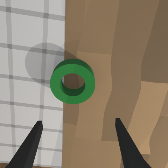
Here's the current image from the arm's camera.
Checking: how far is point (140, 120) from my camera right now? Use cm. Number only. 27
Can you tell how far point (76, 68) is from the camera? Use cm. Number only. 21
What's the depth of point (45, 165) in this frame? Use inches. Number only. 12
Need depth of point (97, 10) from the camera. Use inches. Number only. 8
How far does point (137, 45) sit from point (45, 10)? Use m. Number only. 0.12
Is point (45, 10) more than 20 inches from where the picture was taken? no
